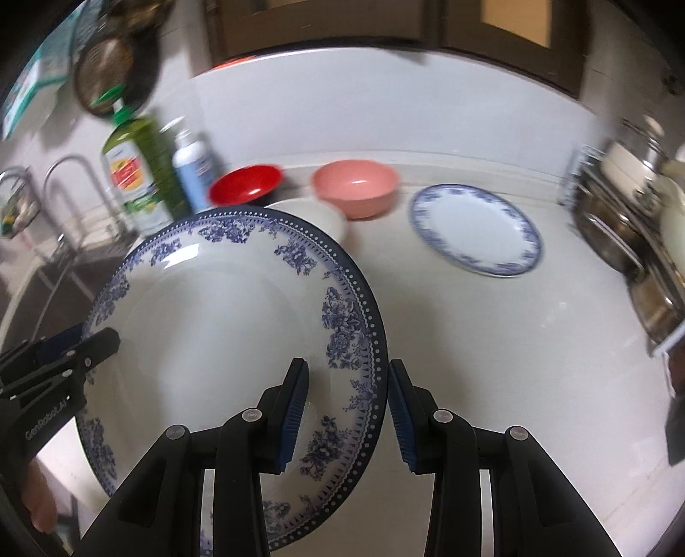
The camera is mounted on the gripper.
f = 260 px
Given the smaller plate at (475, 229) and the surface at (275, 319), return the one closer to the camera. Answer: the surface at (275, 319)
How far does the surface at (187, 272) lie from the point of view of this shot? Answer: roughly 6.2 inches
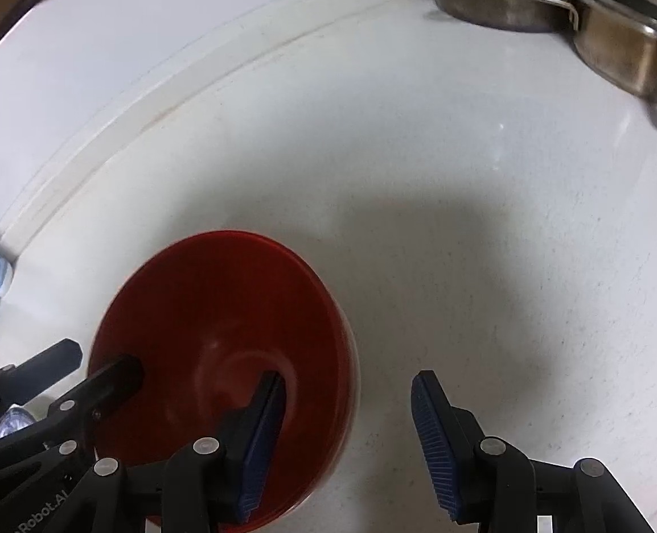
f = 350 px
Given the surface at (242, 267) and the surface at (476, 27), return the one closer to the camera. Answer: the surface at (242, 267)
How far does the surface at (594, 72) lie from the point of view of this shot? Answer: roughly 9.0 inches
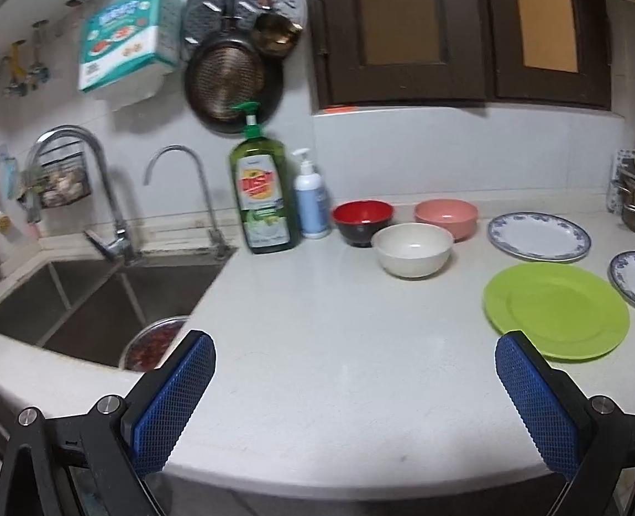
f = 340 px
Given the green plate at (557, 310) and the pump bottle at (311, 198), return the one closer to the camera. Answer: the green plate
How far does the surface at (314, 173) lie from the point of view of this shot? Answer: roughly 25.1 inches
